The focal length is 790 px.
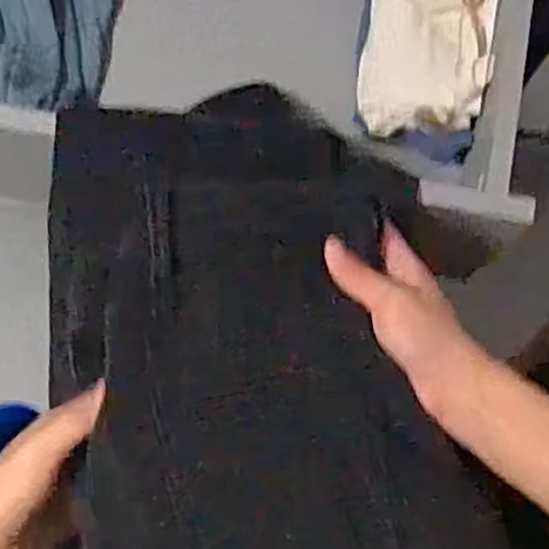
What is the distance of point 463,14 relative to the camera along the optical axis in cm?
74.1

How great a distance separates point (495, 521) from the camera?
0.448 meters

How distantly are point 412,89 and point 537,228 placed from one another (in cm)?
51.7

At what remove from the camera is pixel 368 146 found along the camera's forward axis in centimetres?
77.6

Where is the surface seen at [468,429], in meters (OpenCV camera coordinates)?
(0.112, 0.090, 0.453)

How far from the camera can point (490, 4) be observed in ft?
2.422

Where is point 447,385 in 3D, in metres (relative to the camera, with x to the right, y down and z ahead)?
(0.101, 0.065, 0.459)

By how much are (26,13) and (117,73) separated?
0.101m

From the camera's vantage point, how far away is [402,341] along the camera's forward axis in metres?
0.468

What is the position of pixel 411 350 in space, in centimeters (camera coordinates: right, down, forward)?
(8.1, 4.5, 46.7)

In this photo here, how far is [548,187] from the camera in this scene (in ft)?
3.747

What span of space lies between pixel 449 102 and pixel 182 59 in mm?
273

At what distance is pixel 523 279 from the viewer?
1181 mm

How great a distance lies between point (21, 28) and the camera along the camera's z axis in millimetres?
763

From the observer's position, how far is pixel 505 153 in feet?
2.167

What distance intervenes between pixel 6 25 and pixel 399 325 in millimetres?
517
